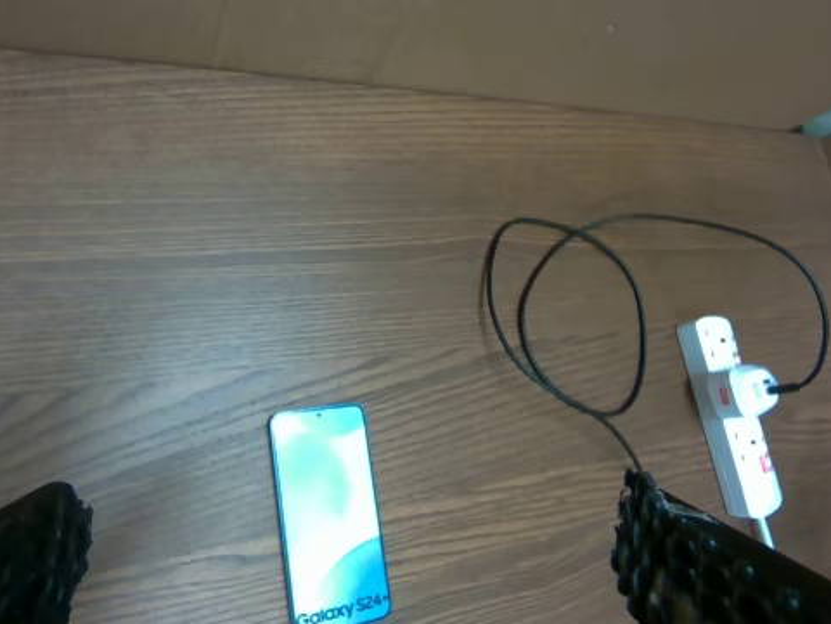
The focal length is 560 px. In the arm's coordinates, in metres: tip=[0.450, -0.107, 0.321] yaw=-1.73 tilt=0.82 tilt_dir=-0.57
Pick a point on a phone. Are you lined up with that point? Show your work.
Phone: pixel (334, 560)
Going straight down, the gripper lands at: (164, 479)
Gap right in the picture ≈ 0.123 m
Gap up in the picture ≈ -0.055 m
Picture right, in the arm's axes = (cos(yaw), sin(yaw)) = (cos(-1.73), sin(-1.73)) = (-0.159, -0.987)
Picture up, in the arm's axes = (-sin(yaw), cos(yaw)) = (0.987, -0.159)
Move = gap right × picture right + gap up × picture up = 0.123 × (-0.159, -0.987) + (-0.055) × (0.987, -0.159) = (-0.074, -0.113) m
Target = tip + move = (0.450, -0.107) + (-0.074, -0.113) = (0.376, -0.220) m
Length of the move = √((-0.074)² + (-0.113)²) = 0.135 m
Lined up (within 0.02 m)? 0.135 ≥ 0.02, so no
